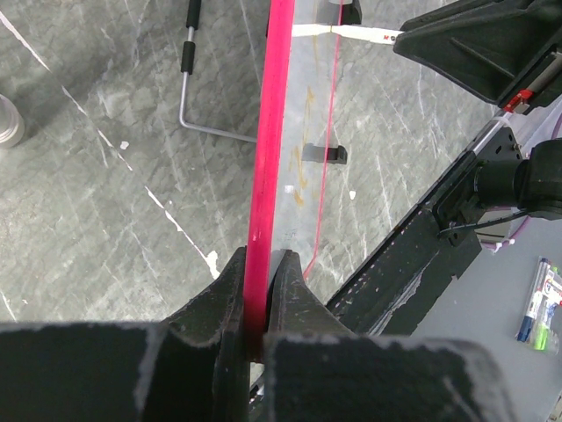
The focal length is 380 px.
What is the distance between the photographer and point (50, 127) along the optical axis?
0.290m

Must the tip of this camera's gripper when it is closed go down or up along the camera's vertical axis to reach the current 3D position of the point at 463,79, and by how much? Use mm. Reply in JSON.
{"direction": "up", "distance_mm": 110}

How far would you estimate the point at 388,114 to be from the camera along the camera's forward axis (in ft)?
1.491

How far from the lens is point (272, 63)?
97 mm

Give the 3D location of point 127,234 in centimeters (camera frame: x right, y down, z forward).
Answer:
(-12.9, 2.0, 32.0)

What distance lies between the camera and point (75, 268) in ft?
0.989

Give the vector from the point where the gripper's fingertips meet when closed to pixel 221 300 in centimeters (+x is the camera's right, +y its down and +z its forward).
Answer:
(-0.8, 0.3, -5.8)

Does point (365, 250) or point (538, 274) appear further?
point (538, 274)

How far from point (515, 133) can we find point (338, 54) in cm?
34.0

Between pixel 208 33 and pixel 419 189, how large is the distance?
31.1cm

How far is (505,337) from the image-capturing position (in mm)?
586

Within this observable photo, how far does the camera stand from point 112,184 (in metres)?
0.313

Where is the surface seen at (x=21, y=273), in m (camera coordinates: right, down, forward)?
(-0.196, 0.047, 0.284)

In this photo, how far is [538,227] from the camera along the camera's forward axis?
618 mm

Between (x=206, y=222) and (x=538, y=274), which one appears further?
(x=538, y=274)

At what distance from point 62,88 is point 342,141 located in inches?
10.68

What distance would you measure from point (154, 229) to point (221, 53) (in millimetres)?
174

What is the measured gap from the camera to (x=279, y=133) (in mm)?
97

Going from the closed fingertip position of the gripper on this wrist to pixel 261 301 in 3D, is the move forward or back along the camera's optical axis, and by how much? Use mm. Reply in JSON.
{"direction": "back", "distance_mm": 58}

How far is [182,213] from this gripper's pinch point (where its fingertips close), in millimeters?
210

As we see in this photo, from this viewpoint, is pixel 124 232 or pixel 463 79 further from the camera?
pixel 124 232

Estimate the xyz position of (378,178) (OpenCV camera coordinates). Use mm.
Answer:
(117, -38, 452)

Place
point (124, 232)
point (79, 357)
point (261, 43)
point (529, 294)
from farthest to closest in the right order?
1. point (529, 294)
2. point (261, 43)
3. point (124, 232)
4. point (79, 357)

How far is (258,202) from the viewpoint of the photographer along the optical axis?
96 mm

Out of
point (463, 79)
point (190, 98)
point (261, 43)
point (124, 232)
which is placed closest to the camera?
point (463, 79)

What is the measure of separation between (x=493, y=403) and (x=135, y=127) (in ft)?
1.090

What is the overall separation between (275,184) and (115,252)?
26.1 cm
